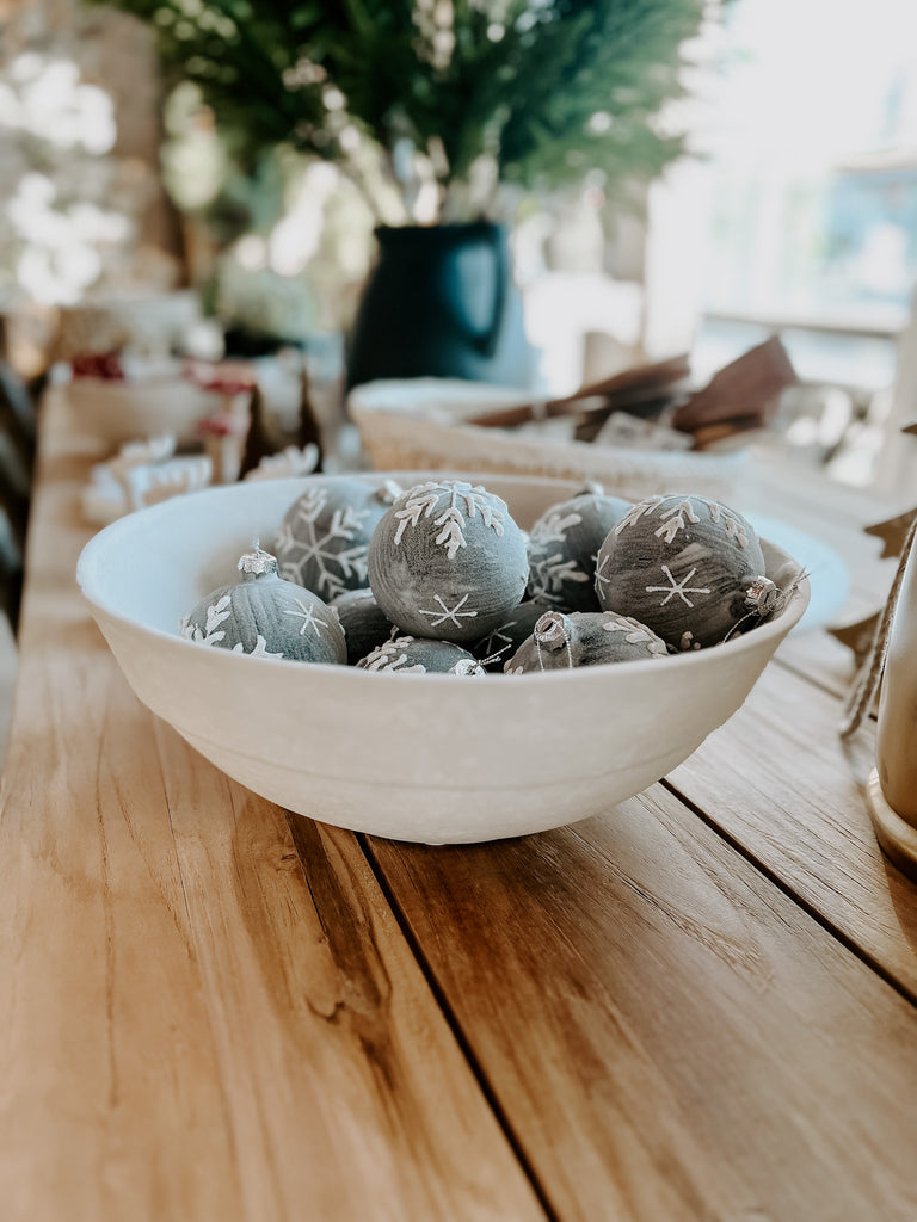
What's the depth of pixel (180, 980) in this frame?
482 millimeters.
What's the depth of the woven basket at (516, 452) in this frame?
922 millimeters.
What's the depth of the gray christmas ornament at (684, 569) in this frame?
542 millimeters.
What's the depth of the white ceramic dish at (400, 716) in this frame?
451 millimeters.
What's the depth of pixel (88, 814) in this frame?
596 millimeters.
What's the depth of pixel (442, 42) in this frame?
1283 millimeters.
